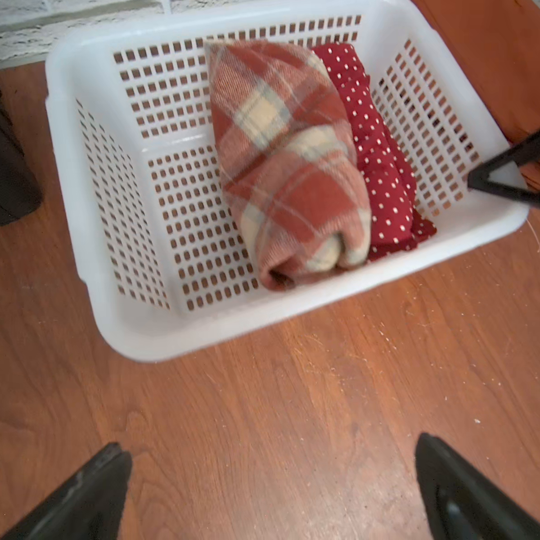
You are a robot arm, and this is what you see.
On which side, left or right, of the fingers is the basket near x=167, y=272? Measured against the claw, the basket near x=167, y=272 lies left.
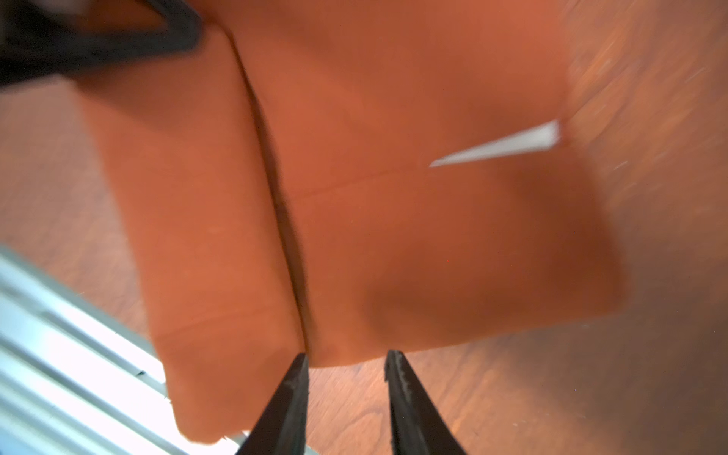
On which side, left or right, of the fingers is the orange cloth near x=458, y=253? Measured against the claw, the orange cloth near x=458, y=253 lies right.
